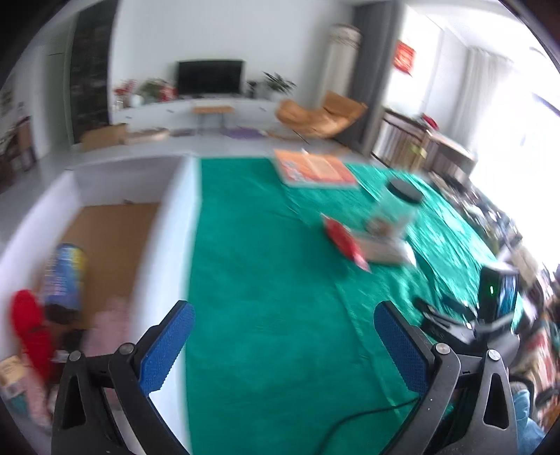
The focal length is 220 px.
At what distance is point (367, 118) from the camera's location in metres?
2.25

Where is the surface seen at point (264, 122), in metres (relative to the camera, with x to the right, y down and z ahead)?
(-0.240, -1.532, 2.522)

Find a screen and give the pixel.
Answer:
(496,297)

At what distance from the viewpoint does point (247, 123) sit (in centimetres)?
246.2

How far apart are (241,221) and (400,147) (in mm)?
2490

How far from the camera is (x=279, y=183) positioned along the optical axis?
1.571 ft

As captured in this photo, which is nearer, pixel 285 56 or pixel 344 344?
pixel 344 344

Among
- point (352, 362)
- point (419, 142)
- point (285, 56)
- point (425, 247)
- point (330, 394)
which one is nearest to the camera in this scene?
point (330, 394)

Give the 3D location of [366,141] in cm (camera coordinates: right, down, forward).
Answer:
(105.5, -123.2, 237.2)

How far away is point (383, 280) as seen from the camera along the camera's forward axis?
1.039 feet

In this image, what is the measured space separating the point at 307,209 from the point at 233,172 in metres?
0.20

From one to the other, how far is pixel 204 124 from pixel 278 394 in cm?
282.5

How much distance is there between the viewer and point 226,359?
0.644 ft

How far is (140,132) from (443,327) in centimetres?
299.1

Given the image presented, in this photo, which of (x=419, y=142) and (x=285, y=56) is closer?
(x=419, y=142)

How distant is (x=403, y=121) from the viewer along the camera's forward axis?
1.94 meters

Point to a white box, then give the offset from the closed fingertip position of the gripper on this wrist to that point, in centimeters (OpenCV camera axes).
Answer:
(167,224), offset (-11.8, -5.0, 6.9)

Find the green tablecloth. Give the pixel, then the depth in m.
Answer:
(265, 266), 0.301 m

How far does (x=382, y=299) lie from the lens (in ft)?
0.95

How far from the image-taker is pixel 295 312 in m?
0.26
